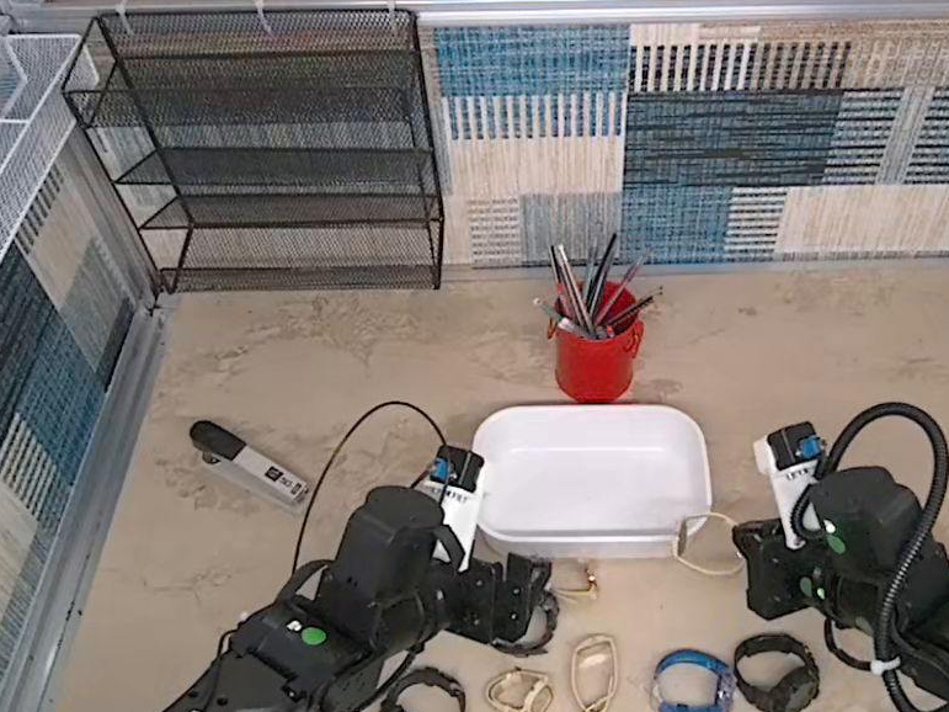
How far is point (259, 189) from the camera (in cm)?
116.0
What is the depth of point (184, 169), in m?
1.129
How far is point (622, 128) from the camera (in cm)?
111.3
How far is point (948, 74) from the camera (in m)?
1.063
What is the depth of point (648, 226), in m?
1.224
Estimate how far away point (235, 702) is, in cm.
54.4
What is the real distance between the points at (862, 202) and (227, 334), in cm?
83.0
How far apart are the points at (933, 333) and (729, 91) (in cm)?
39.6
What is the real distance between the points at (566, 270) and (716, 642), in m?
0.422
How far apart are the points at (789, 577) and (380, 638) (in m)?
0.315
